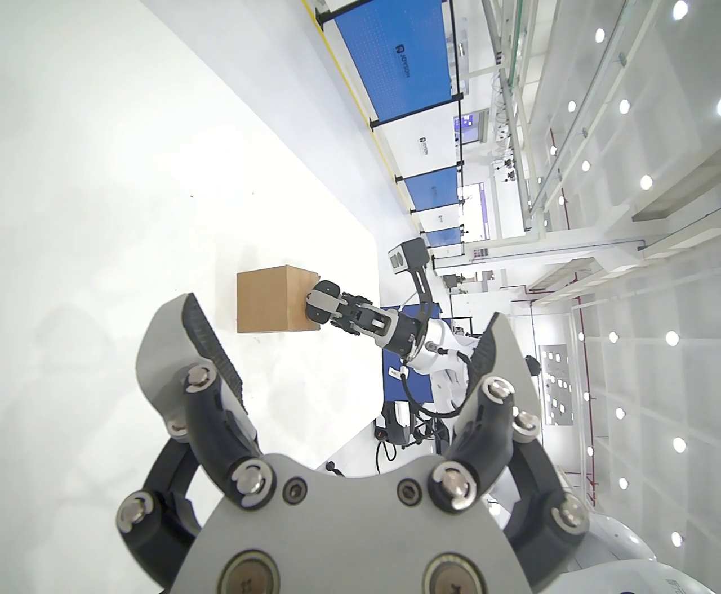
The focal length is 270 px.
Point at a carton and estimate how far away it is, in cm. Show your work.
Position in the image: (269, 301)
Edges: (237, 299), (305, 298)
Apparent size = sqrt((305 - 237)**2 + (299 - 298)**2) = 68 px
Physical size ~ 9.0 cm
Depth = focal length * physical size / apparent size = 270 * 9.0 / 68 = 35.7 cm
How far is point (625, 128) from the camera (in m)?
3.853
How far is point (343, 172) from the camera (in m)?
2.518
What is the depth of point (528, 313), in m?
6.063
